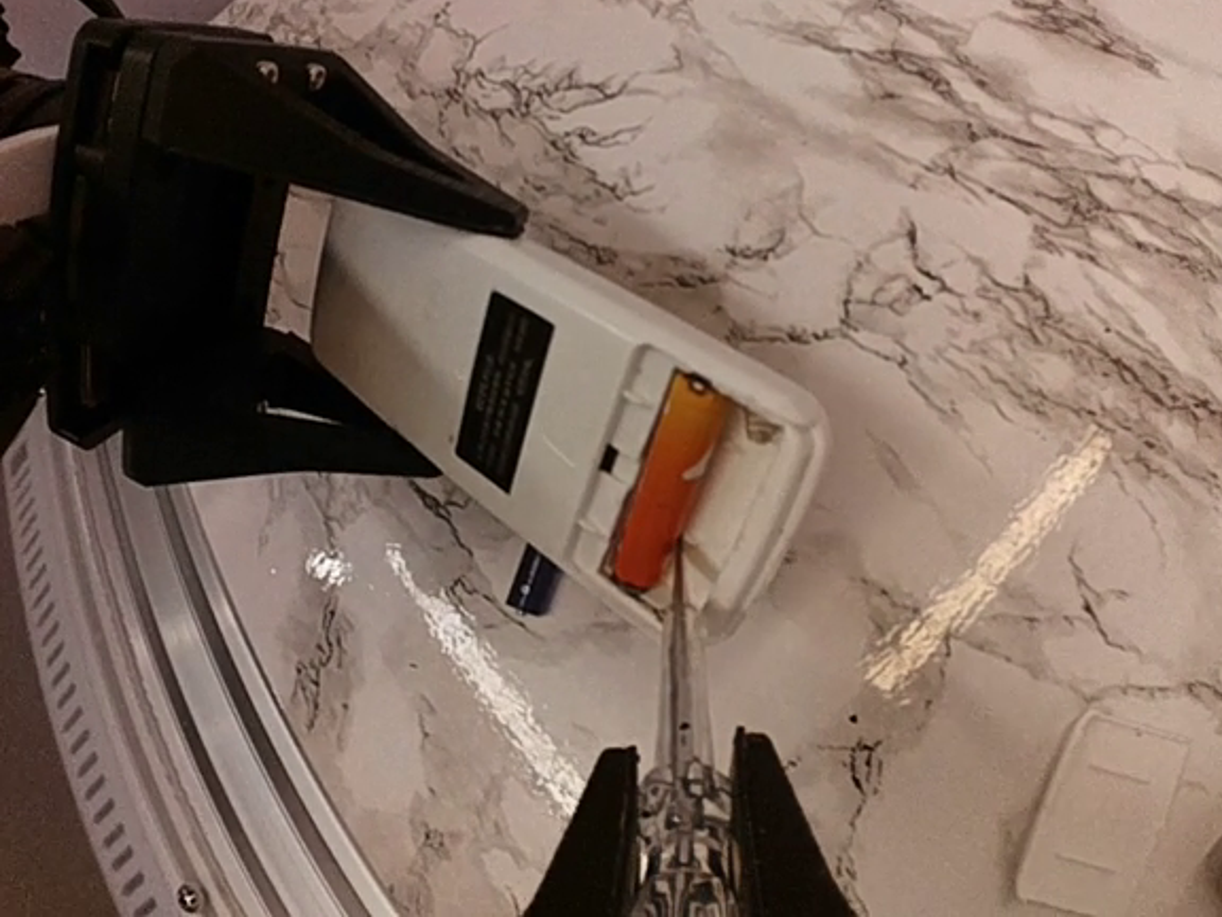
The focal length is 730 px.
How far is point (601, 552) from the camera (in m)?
0.14
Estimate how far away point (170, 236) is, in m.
0.14
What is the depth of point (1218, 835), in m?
0.12
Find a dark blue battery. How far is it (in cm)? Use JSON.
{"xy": [525, 589], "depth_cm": 18.8}
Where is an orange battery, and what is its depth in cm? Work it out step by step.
Pixel: (690, 423)
Edge pixels: (641, 474), (697, 494)
Size in pixels = sqrt((697 - 641)^2 + (494 - 474)^2) = 59 px
Physical size: about 1.0 cm
Distance = focal length * physical size / size in pixels = 730 * 1.0 / 59 = 12.4 cm
